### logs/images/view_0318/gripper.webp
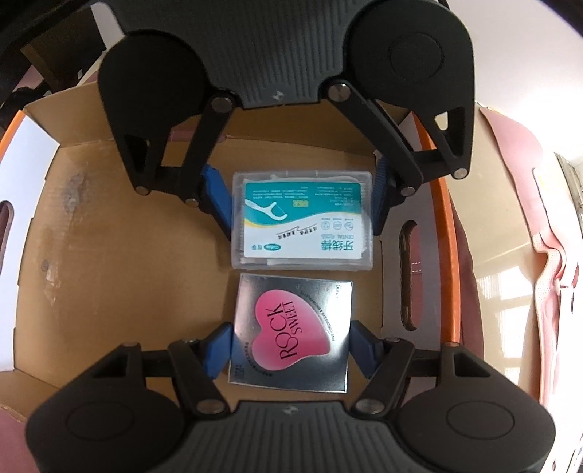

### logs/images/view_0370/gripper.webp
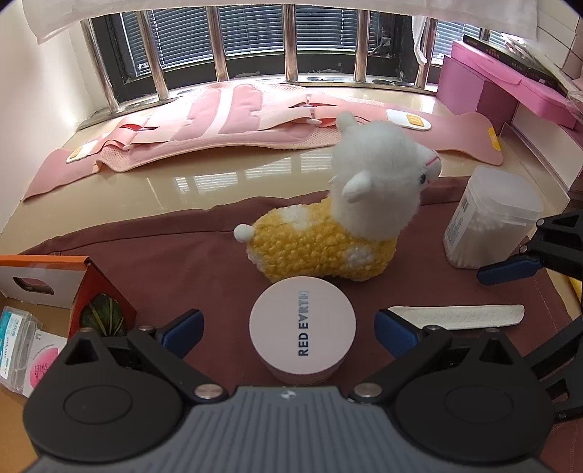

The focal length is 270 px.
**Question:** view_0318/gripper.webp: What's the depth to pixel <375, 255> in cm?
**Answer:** 19.4 cm

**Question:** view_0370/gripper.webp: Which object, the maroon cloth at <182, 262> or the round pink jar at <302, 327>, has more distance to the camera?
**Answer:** The maroon cloth

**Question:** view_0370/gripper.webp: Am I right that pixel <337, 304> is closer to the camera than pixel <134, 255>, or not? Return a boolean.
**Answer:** True

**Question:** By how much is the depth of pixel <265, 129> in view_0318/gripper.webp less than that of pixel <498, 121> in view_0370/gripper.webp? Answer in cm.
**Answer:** 13.0 cm

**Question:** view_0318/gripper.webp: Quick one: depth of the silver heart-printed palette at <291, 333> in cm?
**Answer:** 13.2 cm

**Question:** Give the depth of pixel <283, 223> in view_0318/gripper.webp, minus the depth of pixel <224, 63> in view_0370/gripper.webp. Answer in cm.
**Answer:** -27.4 cm

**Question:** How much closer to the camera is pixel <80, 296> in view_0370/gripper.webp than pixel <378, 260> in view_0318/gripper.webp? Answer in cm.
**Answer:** 6.9 cm

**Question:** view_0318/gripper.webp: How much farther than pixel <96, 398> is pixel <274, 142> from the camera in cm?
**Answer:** 16.0 cm

